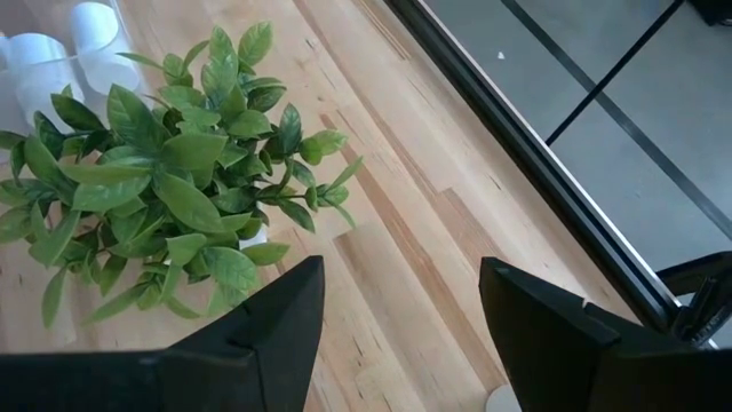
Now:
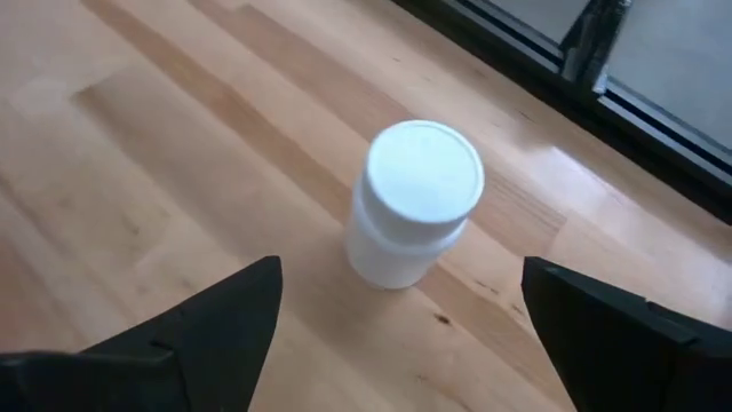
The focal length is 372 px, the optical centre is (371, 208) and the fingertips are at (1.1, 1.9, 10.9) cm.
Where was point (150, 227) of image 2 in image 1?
[369, 353]
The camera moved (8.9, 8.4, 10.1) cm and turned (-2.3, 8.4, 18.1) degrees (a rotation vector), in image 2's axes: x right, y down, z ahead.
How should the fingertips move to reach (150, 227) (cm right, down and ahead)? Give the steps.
Match in image 1: (369, 353)
Lens distortion: small
Corrected for the turn = (369, 353) rotated by (2.3, -8.4, -18.1) degrees = (358, 339)
Parallax in x = 358 − 150 = 208 px
Pixels from centre = 358 − 371 = -13 px
Depth = (focal length × move right − pixels from centre × move ahead) / parallax = (372 × 8.9 − (-13) × 10.1) / 208 = (3310.8 − (-131.3)) / 208 = 3442.1 / 208 = 16.5 cm
Right of the camera = (x − centre x) × depth / focal length = (150 − 371) × 16.5 / 372 = -9.8 cm
Down from the camera = (y − centre y) × depth / focal length = (227 − 208) × 16.5 / 372 = 0.8 cm
Offset = (right, down, depth) − fingertips = (-9.8, 0.8, 16.5) − (1.1, 1.9, 10.9) = (-10.9, -1.1, 5.6) cm
Between the fingers? no
